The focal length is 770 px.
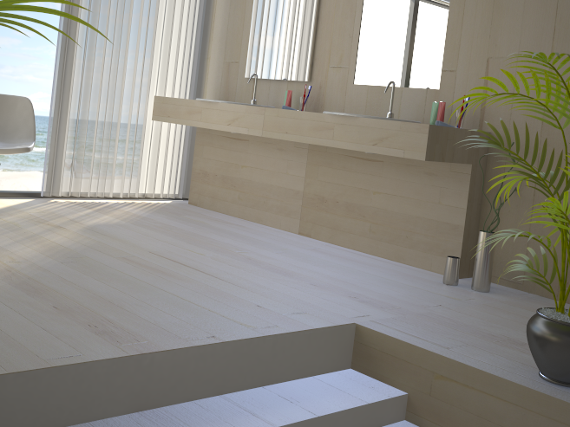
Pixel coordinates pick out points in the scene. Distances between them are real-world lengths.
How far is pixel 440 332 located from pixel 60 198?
3.20 metres

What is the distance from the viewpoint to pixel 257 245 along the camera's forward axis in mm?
4318

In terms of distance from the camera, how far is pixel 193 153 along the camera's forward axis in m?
5.71

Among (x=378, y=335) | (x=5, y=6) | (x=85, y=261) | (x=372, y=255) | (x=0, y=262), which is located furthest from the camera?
(x=372, y=255)

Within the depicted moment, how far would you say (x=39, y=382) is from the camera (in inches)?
81.4

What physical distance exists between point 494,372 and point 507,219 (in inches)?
62.7

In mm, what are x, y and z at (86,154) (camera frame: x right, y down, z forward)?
(-1356, -403, 5230)

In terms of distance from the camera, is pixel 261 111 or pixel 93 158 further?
pixel 93 158

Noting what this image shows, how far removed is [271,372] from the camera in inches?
104

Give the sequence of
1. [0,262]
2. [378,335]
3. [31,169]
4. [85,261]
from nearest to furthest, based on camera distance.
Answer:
1. [378,335]
2. [0,262]
3. [85,261]
4. [31,169]

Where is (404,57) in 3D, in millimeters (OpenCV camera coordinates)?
(700, -911, 4423)

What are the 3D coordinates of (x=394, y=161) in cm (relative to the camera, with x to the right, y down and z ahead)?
(62, -29, 431)

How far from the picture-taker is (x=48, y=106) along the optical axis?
1488cm

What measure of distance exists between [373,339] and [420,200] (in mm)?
1503

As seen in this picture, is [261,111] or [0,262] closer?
[0,262]

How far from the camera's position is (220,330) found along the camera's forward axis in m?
2.61

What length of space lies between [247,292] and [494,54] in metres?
1.89

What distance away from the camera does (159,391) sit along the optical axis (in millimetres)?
2337

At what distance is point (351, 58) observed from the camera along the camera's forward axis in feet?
15.5

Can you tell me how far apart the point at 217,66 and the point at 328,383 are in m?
3.50

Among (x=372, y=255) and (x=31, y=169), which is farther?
(x=31, y=169)

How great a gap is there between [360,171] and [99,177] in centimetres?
193

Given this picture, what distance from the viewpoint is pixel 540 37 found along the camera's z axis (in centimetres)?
379
